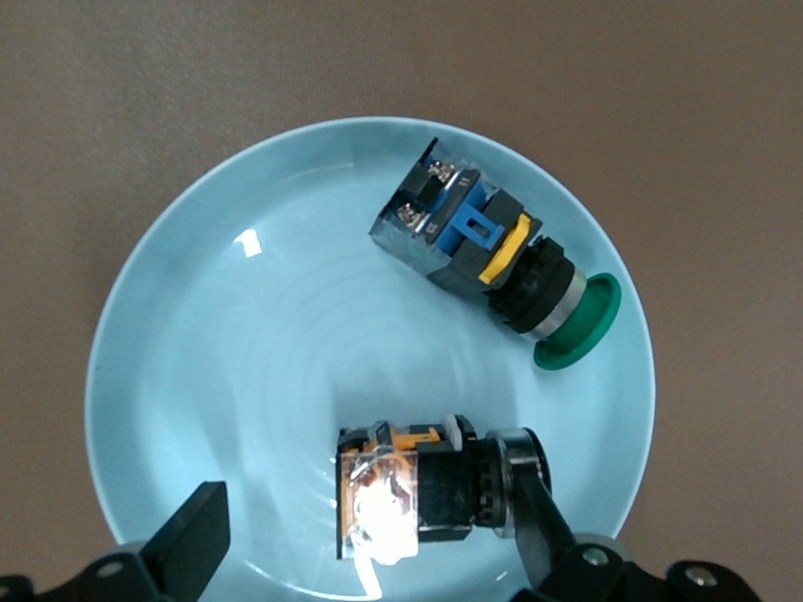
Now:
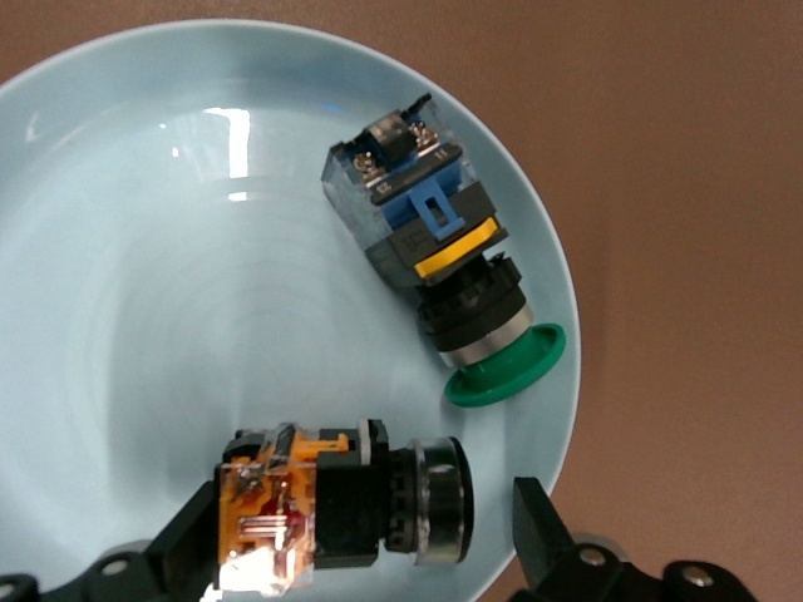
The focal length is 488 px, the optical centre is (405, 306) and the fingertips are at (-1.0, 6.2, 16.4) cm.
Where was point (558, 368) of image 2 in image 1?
[622, 309]
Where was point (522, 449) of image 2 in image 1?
[617, 383]
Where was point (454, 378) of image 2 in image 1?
[538, 348]
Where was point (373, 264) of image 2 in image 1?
[436, 283]
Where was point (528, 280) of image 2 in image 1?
[570, 245]
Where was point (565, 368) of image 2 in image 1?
[627, 306]
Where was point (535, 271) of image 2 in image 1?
[572, 236]
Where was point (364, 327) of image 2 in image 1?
[449, 336]
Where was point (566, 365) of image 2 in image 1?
[627, 303]
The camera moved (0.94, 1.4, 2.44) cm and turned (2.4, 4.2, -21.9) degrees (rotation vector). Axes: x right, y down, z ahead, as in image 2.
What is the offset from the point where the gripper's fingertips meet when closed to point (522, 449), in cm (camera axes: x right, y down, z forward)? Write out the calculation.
Match in image 1: (617, 383)
Lens distortion: small
Without the rotation = (617, 383) rotated by (-2.4, -4.2, 21.9) degrees = (532, 467)
Disparity in y = 467 - 449 = 18 px
Pixels from centre = 467 - 306 = 161 px
Depth = (focal length * move down - pixels from centre * move ahead) / disparity = (488 * 1.4 - 161 * 2.44) / 18 = (683.2 - 392.84) / 18 = 290.36 / 18 = 16.1 cm
Right of the camera = (x - centre x) * depth / focal length = (522 - 405) * 16.1 / 488 = 3.9 cm
Down from the camera = (y - centre y) * depth / focal length = (449 - 306) * 16.1 / 488 = 4.7 cm
Offset = (right, down, depth) - fingertips = (3.9, 4.7, 16.1) - (-1.0, 6.2, 16.4) = (4.9, -1.5, -0.3) cm
Would closing now pinch that exact spot? maybe
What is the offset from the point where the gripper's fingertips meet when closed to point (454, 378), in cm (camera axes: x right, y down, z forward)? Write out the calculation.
Match in image 1: (538, 348)
Lens distortion: small
Without the rotation = (538, 348) rotated by (-2.4, -4.2, 21.9) degrees = (473, 407)
Disparity in y = 407 - 378 = 29 px
Pixels from centre = 407 - 306 = 101 px
Depth = (focal length * move down - pixels from centre * move ahead) / disparity = (488 * 1.4 - 101 * 2.44) / 29 = (683.2 - 246.44) / 29 = 436.76 / 29 = 15.1 cm
Right of the camera = (x - centre x) * depth / focal length = (454 - 405) * 15.1 / 488 = 1.5 cm
Down from the camera = (y - centre y) * depth / focal length = (378 - 306) * 15.1 / 488 = 2.2 cm
Offset = (right, down, depth) - fingertips = (1.5, 2.2, 15.1) - (-1.0, 6.2, 16.4) = (2.5, -4.0, -1.3) cm
Would closing now pinch that exact spot? no
